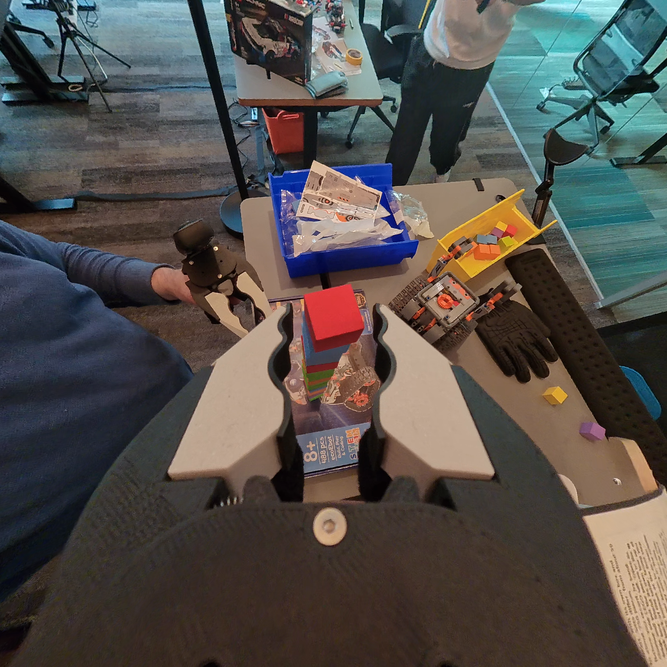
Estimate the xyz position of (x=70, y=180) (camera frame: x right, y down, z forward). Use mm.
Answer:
(-1800, -1049, 1914)

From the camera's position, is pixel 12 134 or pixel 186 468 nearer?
pixel 186 468

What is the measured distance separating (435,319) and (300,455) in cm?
33.3

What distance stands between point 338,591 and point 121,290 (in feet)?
1.863

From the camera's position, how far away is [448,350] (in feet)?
1.997

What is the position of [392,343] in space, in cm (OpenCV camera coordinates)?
(2.2, 0.4, 10.3)

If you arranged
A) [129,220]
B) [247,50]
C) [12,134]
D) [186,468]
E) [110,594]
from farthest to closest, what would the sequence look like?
[12,134] > [129,220] > [247,50] > [186,468] > [110,594]

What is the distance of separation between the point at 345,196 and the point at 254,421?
64.9 cm

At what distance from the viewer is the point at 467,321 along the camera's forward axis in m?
0.561

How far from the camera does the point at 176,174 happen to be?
6.617 feet

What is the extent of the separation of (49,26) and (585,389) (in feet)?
14.437

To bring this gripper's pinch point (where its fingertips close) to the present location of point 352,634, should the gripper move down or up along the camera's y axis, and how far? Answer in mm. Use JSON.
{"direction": "down", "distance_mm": 56}

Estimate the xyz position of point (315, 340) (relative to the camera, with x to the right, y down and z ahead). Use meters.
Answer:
(-0.009, 0.004, 0.140)

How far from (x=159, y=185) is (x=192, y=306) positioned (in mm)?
982

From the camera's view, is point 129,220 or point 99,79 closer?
point 129,220

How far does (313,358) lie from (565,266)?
261.1 centimetres

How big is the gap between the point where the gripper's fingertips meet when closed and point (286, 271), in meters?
0.512

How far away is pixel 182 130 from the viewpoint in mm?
2160

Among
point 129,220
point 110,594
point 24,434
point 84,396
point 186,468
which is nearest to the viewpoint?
point 110,594

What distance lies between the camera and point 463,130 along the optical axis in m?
1.536

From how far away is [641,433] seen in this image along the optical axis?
558 millimetres

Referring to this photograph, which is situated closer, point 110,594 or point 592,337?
point 110,594

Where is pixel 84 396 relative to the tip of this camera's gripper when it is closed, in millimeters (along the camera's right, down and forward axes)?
(-286, 87, 168)

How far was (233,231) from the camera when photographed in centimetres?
183.6

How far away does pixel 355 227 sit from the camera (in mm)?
550

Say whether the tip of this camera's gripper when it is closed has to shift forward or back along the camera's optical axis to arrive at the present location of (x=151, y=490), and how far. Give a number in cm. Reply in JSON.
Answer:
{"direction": "back", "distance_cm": 9.4}

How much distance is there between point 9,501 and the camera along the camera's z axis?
9.87 inches
